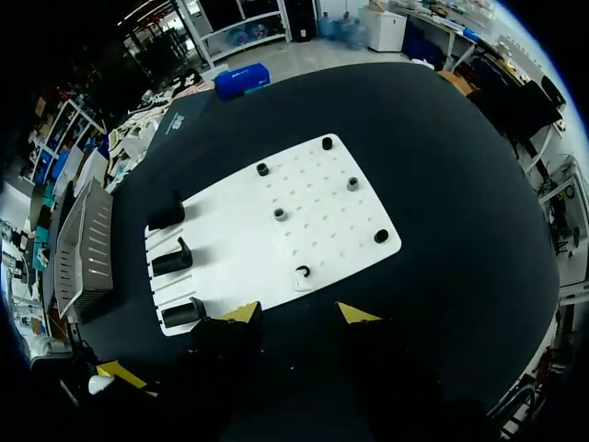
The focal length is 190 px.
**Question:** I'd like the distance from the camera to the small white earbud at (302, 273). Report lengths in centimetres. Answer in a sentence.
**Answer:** The camera is separated from the small white earbud at (302, 273) by 17.0 cm.

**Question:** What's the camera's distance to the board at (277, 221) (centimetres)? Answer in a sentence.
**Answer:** The depth of the board at (277, 221) is 19.6 cm.

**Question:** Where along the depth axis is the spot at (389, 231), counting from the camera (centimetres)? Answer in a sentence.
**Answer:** Along the camera's viewing axis, the spot at (389, 231) is 17.8 cm out.

